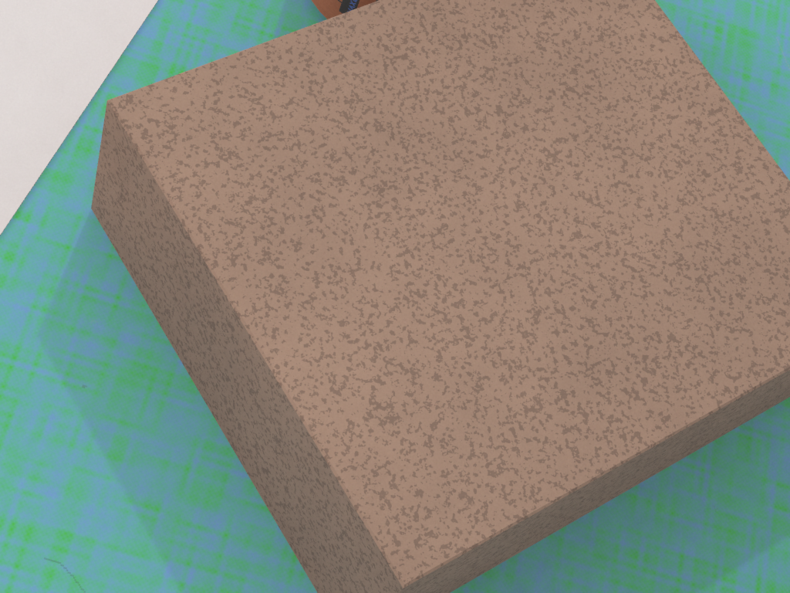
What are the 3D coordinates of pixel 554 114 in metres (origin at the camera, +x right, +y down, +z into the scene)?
(0.060, -0.068, 0.591)

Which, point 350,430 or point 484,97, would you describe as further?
point 484,97

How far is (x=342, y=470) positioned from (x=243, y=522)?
0.080 metres

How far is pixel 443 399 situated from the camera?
526 millimetres

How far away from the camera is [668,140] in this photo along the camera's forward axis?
23.58 inches

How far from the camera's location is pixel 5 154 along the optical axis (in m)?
0.614

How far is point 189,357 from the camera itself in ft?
1.912

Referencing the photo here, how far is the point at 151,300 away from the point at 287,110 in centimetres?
9.2

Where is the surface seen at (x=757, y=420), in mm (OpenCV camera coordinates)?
(148, 51, 644)

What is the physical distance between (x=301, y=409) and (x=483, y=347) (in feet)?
0.226

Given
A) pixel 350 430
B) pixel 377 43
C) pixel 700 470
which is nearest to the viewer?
pixel 350 430

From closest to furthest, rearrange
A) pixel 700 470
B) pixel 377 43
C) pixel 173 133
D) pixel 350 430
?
pixel 350 430, pixel 173 133, pixel 377 43, pixel 700 470

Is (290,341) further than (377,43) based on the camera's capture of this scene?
No

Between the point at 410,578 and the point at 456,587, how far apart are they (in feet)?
0.271

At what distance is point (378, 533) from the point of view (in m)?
0.499

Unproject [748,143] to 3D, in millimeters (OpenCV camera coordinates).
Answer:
(136, -59, 608)

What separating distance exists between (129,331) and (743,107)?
0.303 m

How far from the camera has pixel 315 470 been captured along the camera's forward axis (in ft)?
1.699

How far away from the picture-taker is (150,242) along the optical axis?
22.36 inches

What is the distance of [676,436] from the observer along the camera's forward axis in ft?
1.803

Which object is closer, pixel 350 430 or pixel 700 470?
pixel 350 430

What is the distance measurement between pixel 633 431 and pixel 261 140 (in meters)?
0.164

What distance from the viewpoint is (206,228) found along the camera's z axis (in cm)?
53.3
